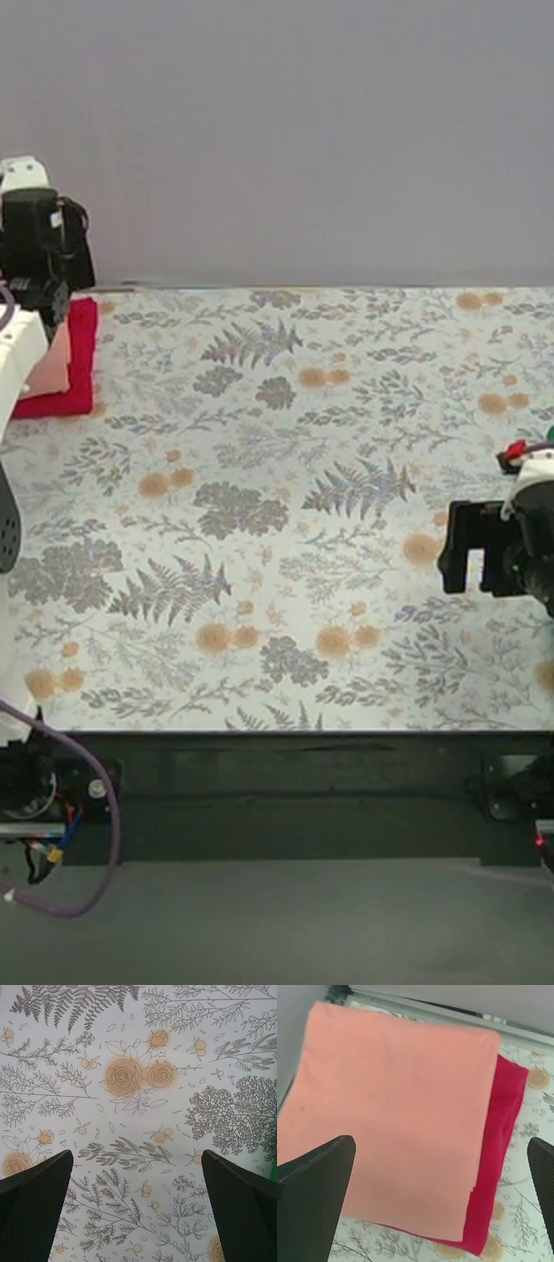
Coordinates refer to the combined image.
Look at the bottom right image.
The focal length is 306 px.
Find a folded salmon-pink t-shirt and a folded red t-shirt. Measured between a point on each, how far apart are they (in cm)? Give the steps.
Folded salmon-pink t-shirt: pixel (392, 1119), depth ≈ 31.9 cm
Folded red t-shirt: pixel (498, 1159), depth ≈ 32.4 cm
Offset across the image ≈ 11.9 cm
Depth offset = 32.4 - 31.9 = 0.5 cm
Straight-line distance = sqrt(offset across the image^2 + depth offset^2) = sqrt(11.9^2 + 0.5^2) = 11.9 cm
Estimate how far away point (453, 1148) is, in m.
0.302
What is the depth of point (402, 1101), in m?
0.322
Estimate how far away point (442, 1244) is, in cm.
32.7
